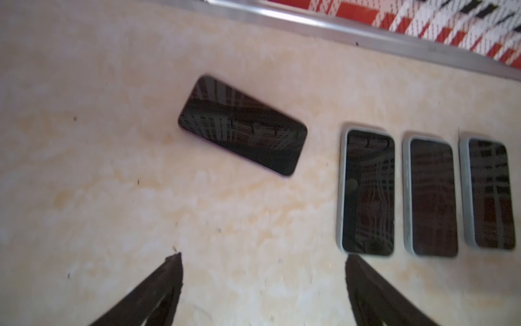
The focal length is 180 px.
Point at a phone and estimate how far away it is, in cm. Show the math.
Pixel: (223, 116)
Edge pixels: (188, 98), (300, 153)
Apparent size = √((300 - 188)² + (153 - 98)²) = 125 px
True size ≈ 14.6 cm
Distance = focal length · true size / apparent size = 180 · 14.6 / 125 = 21.0 cm
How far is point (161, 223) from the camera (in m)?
0.197
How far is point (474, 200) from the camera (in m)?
0.254
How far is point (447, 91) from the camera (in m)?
0.291
